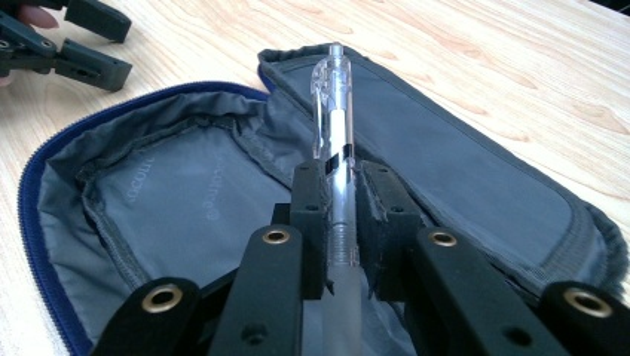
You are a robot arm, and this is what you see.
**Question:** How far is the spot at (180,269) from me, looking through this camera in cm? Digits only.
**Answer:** 15.1

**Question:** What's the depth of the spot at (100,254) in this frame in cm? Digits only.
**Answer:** 14.3

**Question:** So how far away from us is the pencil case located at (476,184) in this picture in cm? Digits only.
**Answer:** 16.3

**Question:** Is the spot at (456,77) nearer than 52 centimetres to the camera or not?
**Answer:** Yes

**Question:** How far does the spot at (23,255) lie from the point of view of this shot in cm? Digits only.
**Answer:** 16.1

